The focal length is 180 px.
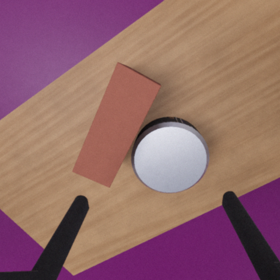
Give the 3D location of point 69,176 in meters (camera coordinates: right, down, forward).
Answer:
(-0.092, 0.049, 0.248)

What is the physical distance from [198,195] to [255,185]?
0.078 meters

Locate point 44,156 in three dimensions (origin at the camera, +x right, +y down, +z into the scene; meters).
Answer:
(-0.119, 0.021, 0.241)

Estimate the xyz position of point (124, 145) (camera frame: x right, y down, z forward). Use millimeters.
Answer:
(-14, 5, 166)

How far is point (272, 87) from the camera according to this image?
0.612ft

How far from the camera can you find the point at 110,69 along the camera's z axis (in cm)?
19.9

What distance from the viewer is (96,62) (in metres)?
0.198

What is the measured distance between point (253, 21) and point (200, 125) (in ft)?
0.382

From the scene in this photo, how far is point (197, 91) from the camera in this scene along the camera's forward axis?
19.6 cm

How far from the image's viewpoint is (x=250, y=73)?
184 millimetres

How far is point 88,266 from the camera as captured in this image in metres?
0.301

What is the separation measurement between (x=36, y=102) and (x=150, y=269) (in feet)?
0.977

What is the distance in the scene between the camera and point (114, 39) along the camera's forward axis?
18.8cm

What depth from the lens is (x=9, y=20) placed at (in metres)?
0.194

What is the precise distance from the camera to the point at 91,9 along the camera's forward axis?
18.3 centimetres
